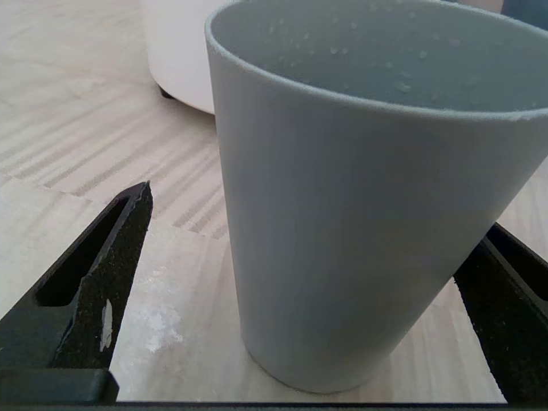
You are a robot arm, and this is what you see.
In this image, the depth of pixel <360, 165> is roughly three inches.
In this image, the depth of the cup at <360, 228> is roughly three inches.
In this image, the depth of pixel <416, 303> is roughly four inches.
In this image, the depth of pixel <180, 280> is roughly seven inches.
